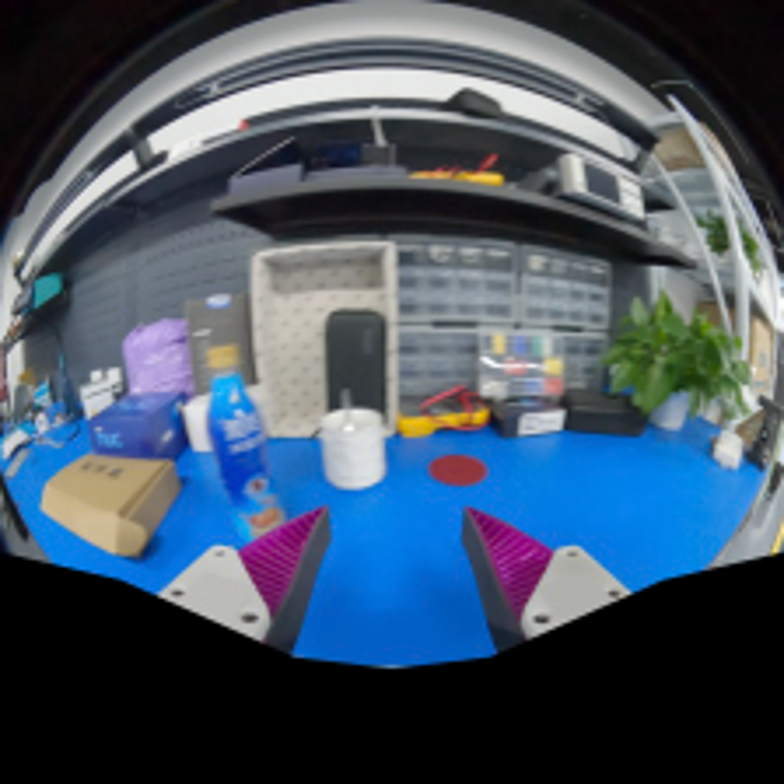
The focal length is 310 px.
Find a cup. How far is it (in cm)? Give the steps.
Pixel: (351, 449)
Opposite edges: (320, 439), (383, 439)
Apparent size = 383 - 320 = 63 px
Real size ≈ 8.4 cm
Depth = focal length · real size / apparent size = 310 · 8.4 / 63 = 41.3 cm
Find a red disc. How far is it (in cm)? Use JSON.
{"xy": [456, 463], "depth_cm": 46.8}
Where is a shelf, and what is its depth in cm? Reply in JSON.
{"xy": [421, 204], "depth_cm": 51.9}
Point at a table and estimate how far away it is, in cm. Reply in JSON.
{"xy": [526, 491], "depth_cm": 39.0}
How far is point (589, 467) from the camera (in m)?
0.430
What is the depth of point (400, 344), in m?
0.628
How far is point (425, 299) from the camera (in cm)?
60.3
